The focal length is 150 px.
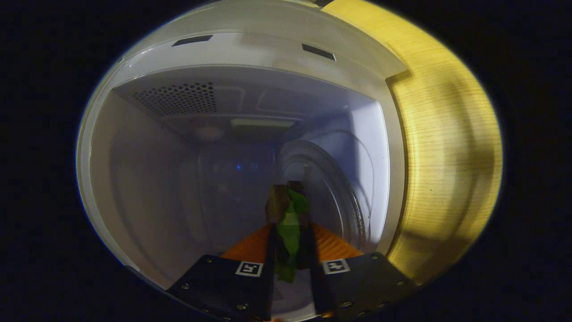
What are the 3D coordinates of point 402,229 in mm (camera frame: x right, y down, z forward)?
(131, 83, 116)

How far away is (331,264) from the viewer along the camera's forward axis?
64mm

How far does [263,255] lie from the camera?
82mm

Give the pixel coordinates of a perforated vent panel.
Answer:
(178, 98)

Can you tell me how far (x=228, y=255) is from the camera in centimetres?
7.7

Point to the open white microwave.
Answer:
(268, 49)

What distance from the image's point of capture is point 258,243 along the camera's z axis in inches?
3.93

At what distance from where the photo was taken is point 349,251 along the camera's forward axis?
0.260ft

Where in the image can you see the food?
[290,210]

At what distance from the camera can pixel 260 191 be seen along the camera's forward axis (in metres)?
0.273

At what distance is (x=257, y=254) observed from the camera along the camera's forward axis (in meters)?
0.082

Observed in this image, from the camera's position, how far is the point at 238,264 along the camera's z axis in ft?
0.211
